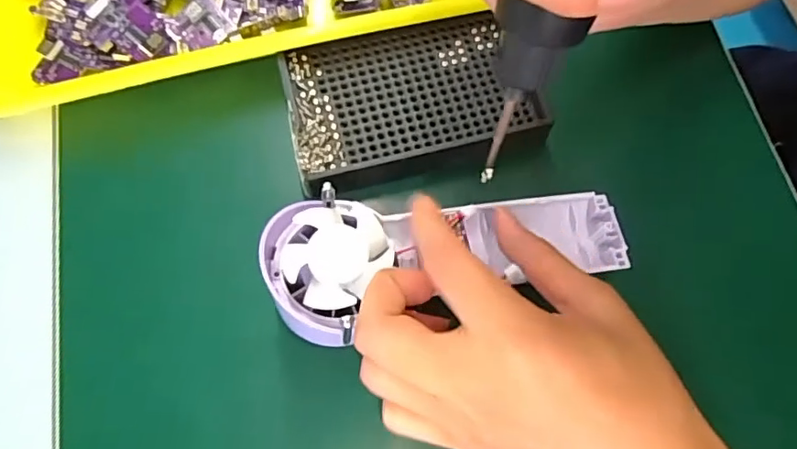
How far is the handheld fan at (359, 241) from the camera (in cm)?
25.9
